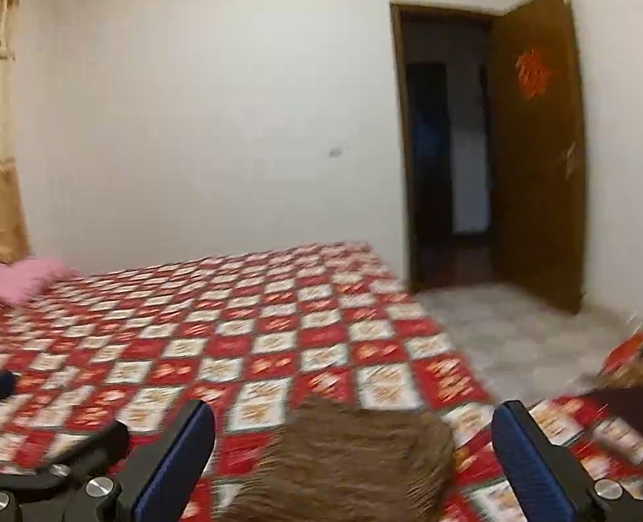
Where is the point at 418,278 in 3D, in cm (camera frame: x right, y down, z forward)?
(74.8, 13.2, 304.2)

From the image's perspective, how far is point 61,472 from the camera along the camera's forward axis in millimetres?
103

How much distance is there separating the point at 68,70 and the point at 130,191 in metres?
0.984

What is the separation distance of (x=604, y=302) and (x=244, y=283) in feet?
6.358

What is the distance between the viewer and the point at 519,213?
2551 millimetres

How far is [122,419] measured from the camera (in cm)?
53.7

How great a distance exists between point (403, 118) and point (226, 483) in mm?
2452

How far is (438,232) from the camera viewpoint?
397.7cm

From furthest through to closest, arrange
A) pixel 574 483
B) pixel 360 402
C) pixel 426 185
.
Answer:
1. pixel 426 185
2. pixel 360 402
3. pixel 574 483

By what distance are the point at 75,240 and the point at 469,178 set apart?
11.762ft

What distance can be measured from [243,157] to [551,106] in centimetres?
189.6

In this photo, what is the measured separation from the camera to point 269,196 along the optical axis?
2435 mm

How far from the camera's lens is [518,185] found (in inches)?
98.69

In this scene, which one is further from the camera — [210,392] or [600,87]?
[600,87]

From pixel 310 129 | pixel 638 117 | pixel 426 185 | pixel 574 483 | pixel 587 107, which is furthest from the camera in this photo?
pixel 426 185

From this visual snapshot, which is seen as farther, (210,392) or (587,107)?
(587,107)

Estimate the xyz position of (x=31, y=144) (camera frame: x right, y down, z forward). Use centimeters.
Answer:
(-185.3, -78.2, 200.5)

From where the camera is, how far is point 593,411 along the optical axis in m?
0.391

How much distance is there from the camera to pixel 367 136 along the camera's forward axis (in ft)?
8.045

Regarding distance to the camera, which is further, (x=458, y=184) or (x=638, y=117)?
(x=458, y=184)

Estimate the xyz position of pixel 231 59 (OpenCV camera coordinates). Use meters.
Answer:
(-0.572, -1.256, 2.236)

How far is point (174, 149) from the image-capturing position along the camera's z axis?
228.6 cm

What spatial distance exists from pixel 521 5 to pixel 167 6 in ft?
7.526
